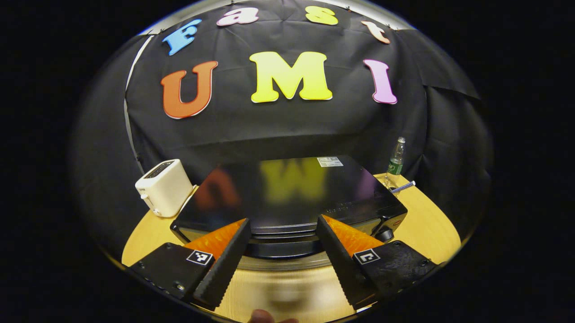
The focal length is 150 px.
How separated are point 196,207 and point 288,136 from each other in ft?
1.520

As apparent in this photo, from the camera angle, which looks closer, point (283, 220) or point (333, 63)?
point (283, 220)

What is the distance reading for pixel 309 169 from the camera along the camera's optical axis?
240 mm

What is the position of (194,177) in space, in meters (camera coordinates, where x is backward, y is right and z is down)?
(-0.554, -0.416, 0.066)

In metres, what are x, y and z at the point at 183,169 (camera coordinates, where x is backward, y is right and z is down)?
(-0.437, -0.388, 0.018)

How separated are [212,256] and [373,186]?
0.689 feet

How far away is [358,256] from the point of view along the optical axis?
62 mm

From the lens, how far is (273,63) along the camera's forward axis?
0.440 metres

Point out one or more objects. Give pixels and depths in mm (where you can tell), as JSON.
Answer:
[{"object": "white toaster", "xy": [163, 187]}, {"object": "wooden bench", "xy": [426, 224]}, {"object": "oven", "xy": [288, 193], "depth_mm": 184}, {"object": "bottle", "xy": [396, 158], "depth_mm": 393}]

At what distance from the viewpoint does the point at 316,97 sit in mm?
512

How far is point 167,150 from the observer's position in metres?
0.481

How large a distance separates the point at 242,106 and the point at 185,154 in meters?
0.337

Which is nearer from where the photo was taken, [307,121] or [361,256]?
[361,256]

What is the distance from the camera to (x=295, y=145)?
22.53 inches

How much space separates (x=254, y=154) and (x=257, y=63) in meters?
0.443

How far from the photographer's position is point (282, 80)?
1.562 feet

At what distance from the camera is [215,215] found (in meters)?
0.147

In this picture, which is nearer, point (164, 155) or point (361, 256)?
point (361, 256)
